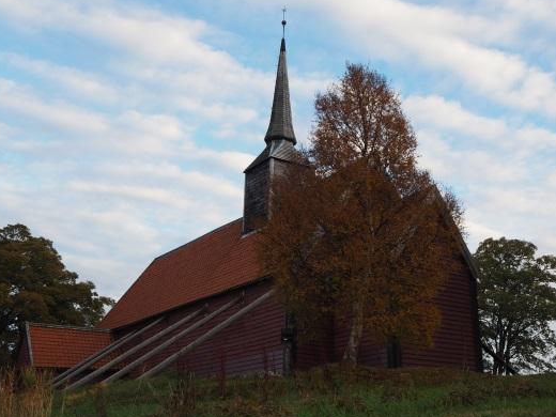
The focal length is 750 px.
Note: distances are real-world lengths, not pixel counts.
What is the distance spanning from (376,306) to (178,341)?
13.1 metres

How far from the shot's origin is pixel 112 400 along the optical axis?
1890 centimetres

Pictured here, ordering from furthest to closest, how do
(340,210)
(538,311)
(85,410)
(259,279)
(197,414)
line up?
(538,311) → (259,279) → (340,210) → (85,410) → (197,414)

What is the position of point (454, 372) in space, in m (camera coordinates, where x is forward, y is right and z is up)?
(19.42, 4.65, -4.31)

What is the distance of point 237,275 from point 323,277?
8800 mm

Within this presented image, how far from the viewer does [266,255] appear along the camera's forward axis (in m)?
21.4

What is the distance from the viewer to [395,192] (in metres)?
21.5

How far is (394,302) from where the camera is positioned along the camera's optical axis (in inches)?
808

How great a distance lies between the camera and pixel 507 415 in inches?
474

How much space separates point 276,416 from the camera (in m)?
13.5

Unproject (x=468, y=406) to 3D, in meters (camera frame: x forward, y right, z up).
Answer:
(14.15, 3.66, -3.80)

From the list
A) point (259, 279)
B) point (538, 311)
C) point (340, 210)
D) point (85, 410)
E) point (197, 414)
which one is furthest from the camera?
point (538, 311)

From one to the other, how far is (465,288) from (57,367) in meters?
20.4

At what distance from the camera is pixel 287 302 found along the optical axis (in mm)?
21540

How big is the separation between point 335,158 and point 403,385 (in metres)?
7.36

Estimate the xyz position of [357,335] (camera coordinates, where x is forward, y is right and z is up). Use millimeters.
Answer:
(20823, 2239, -3559)

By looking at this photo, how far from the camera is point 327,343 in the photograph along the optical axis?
26.0 meters

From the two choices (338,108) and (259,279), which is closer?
(338,108)

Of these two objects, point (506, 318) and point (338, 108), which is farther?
point (506, 318)

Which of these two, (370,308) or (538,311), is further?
(538,311)

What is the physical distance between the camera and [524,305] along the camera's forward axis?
4392cm

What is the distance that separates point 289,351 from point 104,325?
17.6 meters

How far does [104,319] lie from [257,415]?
28978 mm
